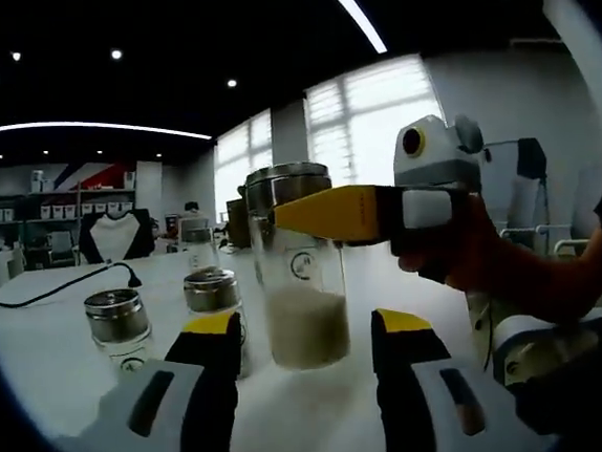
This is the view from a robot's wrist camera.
Q: Along the viewing direction, how far away is the steel shaker lid at (x=288, y=188) (feet)? Tell me briefly.
A: Somewhere near 0.4 ft.
Q: Along the viewing direction, how far away is point (x=297, y=144) (feet)? Tell me briefly.
A: Somewhere near 9.3 ft.
Q: Along the viewing direction, how far away is point (x=129, y=201) (feet)? Tell me briefly.
A: Somewhere near 12.0 ft.
Q: Along the viewing direction, how far away is point (x=158, y=157) (feet)? Tell me briefly.
A: Somewhere near 14.3 ft.
Q: Along the viewing direction, how far away is point (x=191, y=256) (feet)? Tell me briefly.
A: Somewhere near 1.2 ft.
Q: Along the viewing direction, how far away is point (x=415, y=110) (feet)? Tell me briefly.
A: Somewhere near 6.3 ft.
Q: Say which is nearer to the lens: point (x=132, y=277) or point (x=168, y=172). Tell me briefly.
A: Point (x=132, y=277), by the look of it.
Q: What's the 3D distance the steel shaker lid at (x=288, y=188) to point (x=415, y=110) (feet)? Tell me briefly.
A: That's roughly 8.2 ft.
